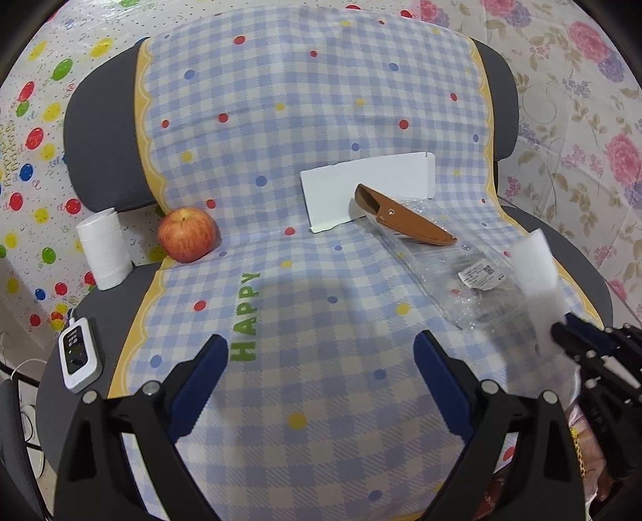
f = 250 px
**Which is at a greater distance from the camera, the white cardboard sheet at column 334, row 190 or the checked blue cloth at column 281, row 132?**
The white cardboard sheet

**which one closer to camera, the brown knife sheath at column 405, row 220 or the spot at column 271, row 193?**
The brown knife sheath at column 405, row 220

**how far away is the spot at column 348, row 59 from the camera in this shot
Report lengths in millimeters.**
~243mm

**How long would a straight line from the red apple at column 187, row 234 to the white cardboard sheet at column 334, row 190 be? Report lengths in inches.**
~8.1in

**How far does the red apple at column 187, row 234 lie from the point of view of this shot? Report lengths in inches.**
~11.0in

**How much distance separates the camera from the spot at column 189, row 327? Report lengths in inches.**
~8.7in

